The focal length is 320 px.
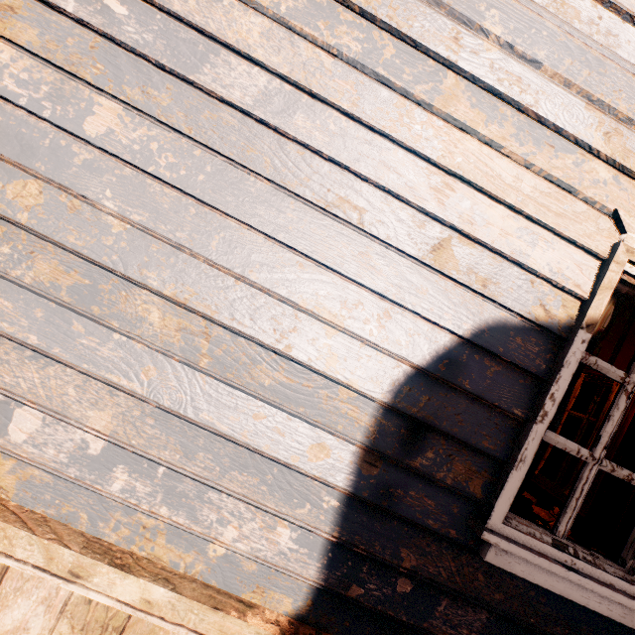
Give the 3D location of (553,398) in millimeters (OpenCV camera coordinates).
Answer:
(1077, 370, 1451)

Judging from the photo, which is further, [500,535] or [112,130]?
[500,535]

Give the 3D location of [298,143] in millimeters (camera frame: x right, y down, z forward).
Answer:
(-84, -759, 1384)

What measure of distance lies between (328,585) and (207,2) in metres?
2.58

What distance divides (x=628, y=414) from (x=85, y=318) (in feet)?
15.2

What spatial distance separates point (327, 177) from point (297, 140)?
8.0 inches

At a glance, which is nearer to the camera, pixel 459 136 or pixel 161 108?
pixel 161 108

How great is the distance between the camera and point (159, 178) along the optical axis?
4.35 ft

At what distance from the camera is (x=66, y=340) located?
1.31 meters

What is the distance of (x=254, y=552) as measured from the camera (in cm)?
138

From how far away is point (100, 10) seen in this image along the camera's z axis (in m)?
1.30

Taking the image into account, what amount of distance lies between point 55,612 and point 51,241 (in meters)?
1.65

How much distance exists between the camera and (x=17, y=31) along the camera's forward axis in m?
1.28

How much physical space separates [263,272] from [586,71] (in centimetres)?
177

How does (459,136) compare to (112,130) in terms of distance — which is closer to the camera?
(112,130)

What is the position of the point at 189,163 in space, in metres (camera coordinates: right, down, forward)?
(-0.54, -0.65, 1.35)

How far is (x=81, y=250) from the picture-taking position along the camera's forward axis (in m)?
1.31

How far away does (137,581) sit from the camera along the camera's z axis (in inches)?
49.3

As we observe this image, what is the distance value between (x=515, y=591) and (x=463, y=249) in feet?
5.33

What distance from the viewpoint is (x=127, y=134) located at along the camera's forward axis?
1323 millimetres

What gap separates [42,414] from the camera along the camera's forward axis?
4.33 ft
